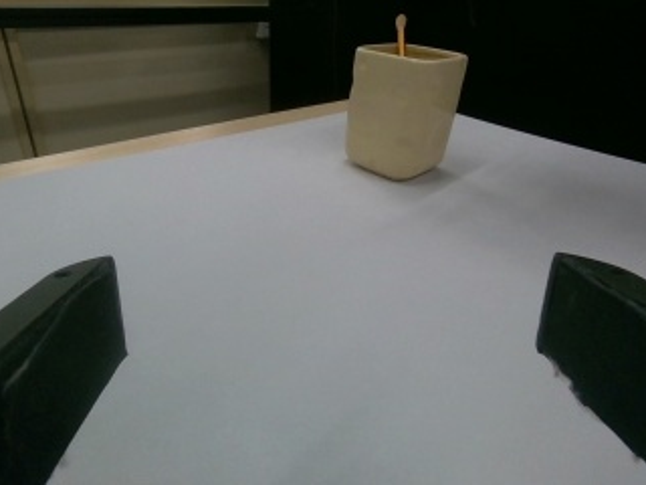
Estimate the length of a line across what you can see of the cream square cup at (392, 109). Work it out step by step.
True span ≈ 9.6 cm
Endpoints: (350, 102), (452, 120)
Apparent span = √((452 - 350)² + (120 - 102)²) = 104 px
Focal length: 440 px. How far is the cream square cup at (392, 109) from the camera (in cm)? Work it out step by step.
Distance = focal length × true span / apparent span = 440 × 9.6 / 104 = 40.6 cm
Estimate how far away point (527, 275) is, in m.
0.30
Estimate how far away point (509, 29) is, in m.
0.92
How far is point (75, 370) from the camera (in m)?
0.07
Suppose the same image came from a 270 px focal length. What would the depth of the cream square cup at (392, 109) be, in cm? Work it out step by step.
Distance = focal length × true span / apparent span = 270 × 9.6 / 104 = 24.9 cm
